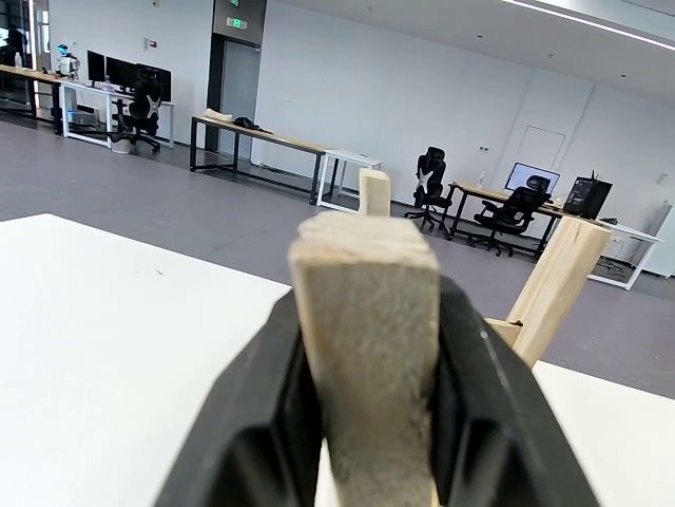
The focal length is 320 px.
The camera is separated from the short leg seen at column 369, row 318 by 5.9 centimetres.
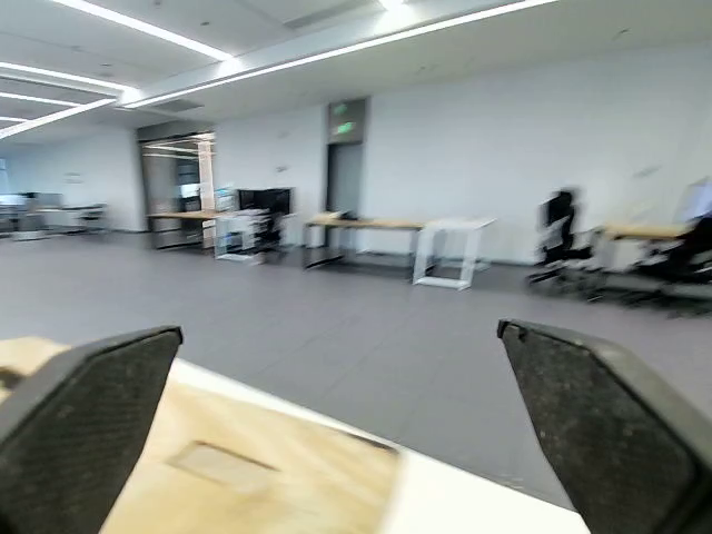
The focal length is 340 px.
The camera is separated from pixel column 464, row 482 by 33.7 centimetres.
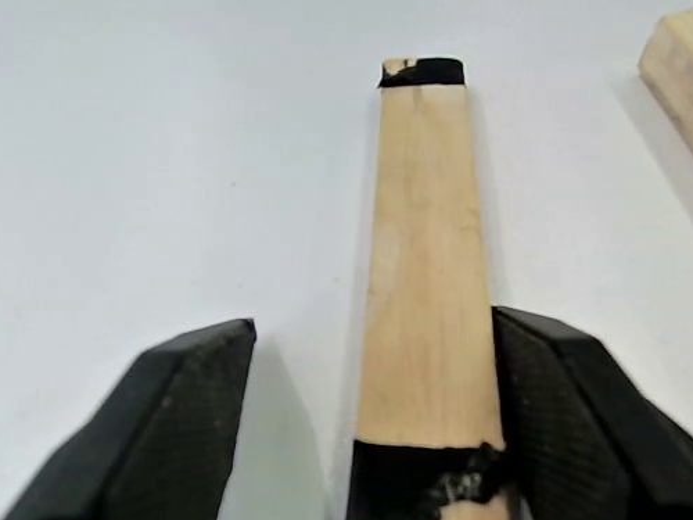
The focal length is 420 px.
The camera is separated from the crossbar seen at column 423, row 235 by 10.3 centimetres.
